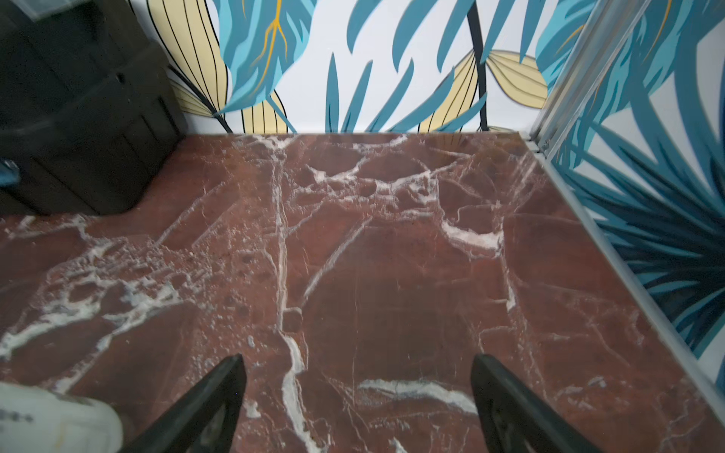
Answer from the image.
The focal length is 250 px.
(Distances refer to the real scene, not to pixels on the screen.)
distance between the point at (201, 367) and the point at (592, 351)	31.6 centimetres
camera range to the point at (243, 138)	39.6 centimetres
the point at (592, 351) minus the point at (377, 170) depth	-14.0 centimetres
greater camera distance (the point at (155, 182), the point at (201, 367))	the point at (155, 182)
